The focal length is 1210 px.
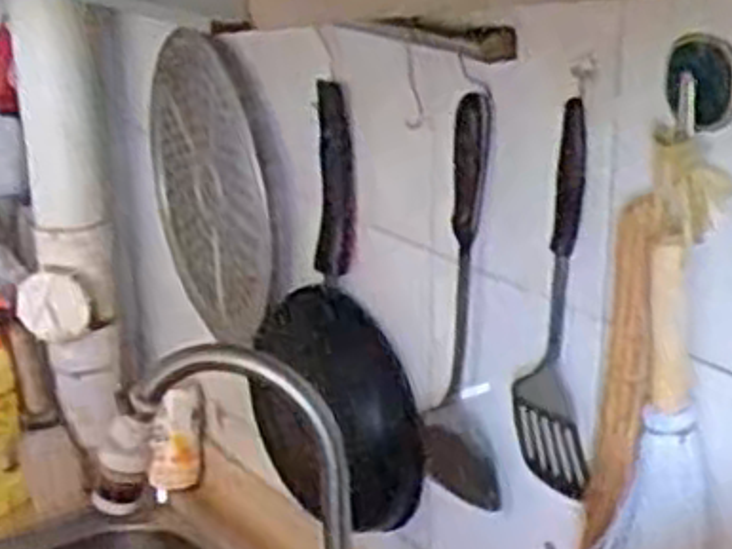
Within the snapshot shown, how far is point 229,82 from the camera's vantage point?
3.781ft

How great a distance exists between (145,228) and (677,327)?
694 millimetres

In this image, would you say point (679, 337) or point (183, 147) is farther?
point (183, 147)

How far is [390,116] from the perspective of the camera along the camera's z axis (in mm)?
1012

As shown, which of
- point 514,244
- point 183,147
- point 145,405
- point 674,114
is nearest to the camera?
point 674,114

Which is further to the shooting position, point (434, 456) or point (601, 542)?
point (434, 456)

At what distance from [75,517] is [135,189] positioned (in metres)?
0.363

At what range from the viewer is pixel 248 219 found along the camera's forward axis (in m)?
1.221

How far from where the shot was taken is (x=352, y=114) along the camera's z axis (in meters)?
1.045

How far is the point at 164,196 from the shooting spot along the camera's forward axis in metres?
1.309

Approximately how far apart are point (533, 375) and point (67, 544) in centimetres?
64.7

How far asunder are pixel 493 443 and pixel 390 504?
0.608 ft

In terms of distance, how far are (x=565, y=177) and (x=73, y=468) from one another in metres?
0.740

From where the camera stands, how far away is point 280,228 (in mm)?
1202

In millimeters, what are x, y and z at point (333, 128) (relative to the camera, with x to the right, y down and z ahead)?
(-27, -126, 1058)

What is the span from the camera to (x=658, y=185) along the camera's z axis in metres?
0.774

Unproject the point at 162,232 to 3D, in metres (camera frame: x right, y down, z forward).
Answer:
(-0.215, -0.044, 1.311)

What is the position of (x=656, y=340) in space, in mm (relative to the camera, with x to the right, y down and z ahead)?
(195, 44, 800)

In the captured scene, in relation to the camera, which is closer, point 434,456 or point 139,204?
point 434,456

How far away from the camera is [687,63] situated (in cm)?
74.0

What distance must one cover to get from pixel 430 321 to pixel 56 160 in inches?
21.36

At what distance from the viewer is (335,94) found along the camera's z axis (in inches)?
41.31

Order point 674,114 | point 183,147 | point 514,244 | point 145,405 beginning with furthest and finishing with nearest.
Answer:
point 183,147 → point 145,405 → point 514,244 → point 674,114
